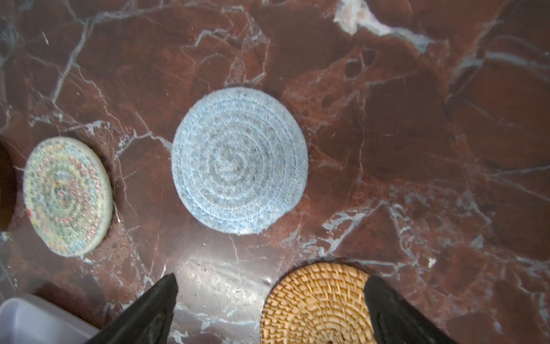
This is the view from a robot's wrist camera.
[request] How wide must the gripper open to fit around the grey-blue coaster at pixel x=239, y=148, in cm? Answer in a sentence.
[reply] The true width of the grey-blue coaster at pixel x=239, y=148 is 11 centimeters.
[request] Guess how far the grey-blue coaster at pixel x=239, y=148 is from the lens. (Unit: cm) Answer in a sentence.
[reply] Measured from the camera, the grey-blue coaster at pixel x=239, y=148 is 15 centimeters away.
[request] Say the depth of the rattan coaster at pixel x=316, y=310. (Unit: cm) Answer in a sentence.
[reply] The rattan coaster at pixel x=316, y=310 has a depth from the camera of 14 centimeters.
